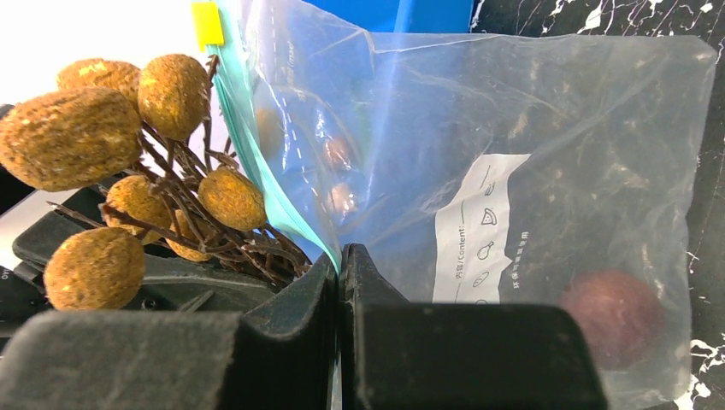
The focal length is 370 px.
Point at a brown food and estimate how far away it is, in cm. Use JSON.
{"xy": [68, 131], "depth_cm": 8.0}
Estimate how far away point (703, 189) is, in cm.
25.4
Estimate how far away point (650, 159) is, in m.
0.288
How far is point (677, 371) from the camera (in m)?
0.250
